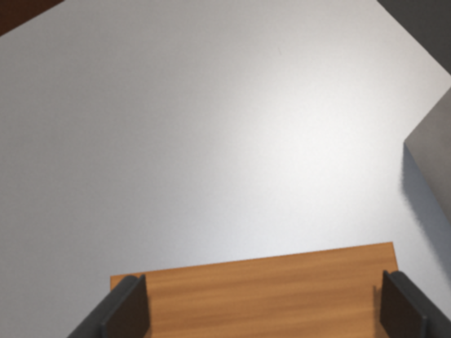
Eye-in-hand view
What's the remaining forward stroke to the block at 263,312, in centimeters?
0.6 centimeters.
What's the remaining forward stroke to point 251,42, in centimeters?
10.2 centimeters.
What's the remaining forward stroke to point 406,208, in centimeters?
4.9 centimeters.
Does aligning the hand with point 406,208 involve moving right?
Yes.
